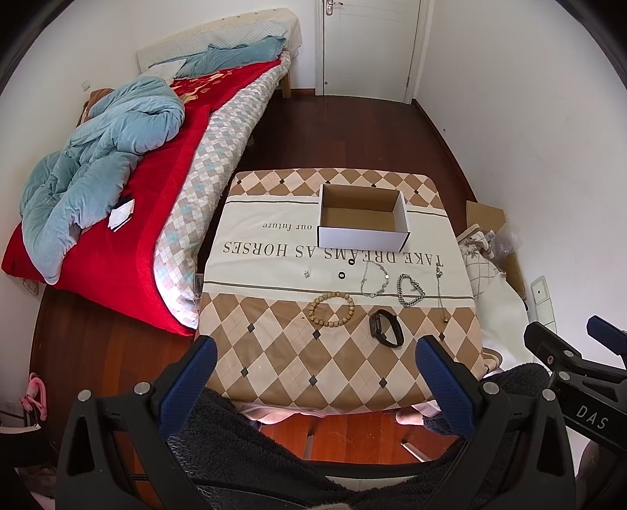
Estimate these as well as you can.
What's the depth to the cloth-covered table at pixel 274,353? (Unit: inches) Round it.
16 in
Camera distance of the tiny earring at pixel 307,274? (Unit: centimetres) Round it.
47 cm
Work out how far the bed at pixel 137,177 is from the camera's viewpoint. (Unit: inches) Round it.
23 in
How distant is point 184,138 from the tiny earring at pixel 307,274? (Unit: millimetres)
660 mm
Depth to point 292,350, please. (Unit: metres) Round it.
0.40 m
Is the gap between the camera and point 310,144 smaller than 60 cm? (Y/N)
N
